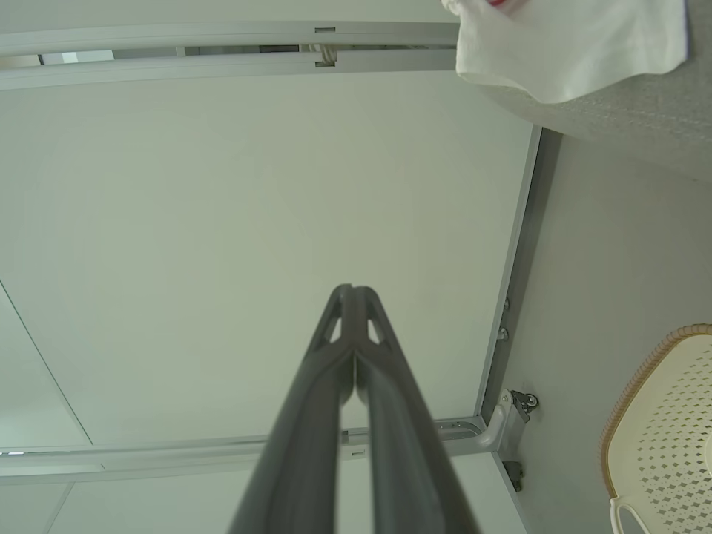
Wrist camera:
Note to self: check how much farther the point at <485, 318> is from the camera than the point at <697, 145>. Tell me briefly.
Just about 767 millimeters.
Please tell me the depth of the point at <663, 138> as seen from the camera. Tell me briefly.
Maybe 198 millimeters.
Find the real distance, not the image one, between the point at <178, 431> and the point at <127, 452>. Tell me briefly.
Roughly 169 millimeters in a straight line.
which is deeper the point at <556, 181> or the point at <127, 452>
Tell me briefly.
The point at <127, 452> is more distant.
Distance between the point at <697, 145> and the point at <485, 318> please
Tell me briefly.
It's about 808 millimeters.
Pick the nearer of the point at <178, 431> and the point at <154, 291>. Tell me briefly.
the point at <154, 291>
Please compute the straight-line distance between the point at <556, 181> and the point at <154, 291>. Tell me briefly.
Somewhere around 928 millimeters.
